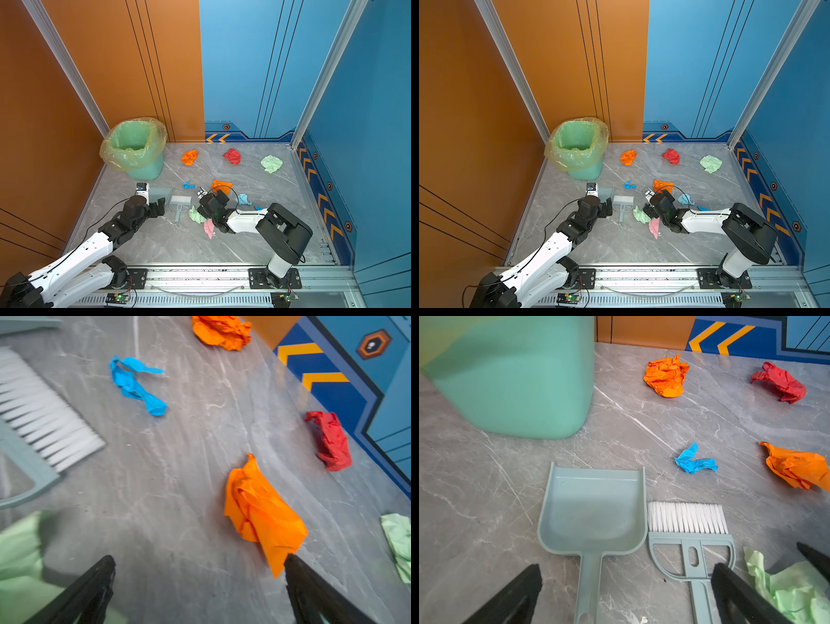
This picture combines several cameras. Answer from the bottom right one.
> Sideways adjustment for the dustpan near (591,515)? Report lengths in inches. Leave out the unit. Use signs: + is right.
-1.7
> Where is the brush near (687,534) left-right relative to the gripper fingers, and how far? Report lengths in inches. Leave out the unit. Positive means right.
+3.1
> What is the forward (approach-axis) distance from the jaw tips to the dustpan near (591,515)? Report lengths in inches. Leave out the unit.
4.7
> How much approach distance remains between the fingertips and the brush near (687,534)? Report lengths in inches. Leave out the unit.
4.2
